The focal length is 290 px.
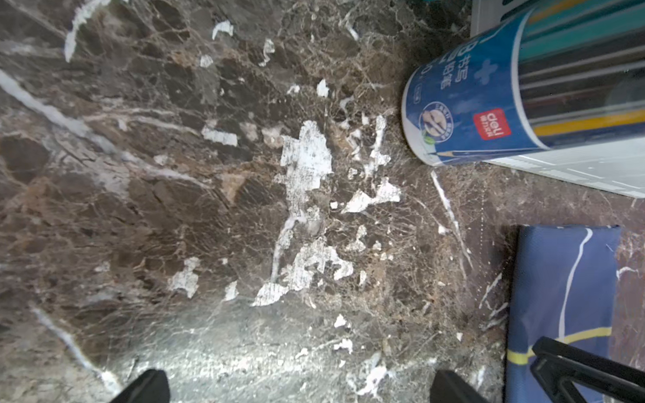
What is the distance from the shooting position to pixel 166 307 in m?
0.134

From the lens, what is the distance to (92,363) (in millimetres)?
119

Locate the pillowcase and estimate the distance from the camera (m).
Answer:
[563,284], 0.278 m

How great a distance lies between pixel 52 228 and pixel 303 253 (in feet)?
0.391

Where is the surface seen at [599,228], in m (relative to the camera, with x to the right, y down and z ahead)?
(0.266, 0.026, 0.301)

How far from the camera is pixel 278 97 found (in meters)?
0.165

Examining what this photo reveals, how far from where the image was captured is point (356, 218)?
0.190 meters

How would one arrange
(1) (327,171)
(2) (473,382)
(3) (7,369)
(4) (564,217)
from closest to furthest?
(3) (7,369)
(1) (327,171)
(2) (473,382)
(4) (564,217)

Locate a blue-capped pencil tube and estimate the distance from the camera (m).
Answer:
(523, 88), 0.139 m

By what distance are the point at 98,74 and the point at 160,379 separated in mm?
123

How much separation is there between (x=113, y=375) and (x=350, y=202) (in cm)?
15.1

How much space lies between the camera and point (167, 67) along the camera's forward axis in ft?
0.452

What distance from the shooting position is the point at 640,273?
40.4cm

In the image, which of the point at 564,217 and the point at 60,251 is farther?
the point at 564,217

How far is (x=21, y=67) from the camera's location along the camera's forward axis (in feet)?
0.365

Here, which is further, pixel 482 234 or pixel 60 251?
pixel 482 234

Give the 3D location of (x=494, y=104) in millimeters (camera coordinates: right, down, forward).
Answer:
(82, -43, 150)

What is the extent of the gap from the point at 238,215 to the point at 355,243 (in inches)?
3.07

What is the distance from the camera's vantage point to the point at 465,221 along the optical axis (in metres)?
0.241
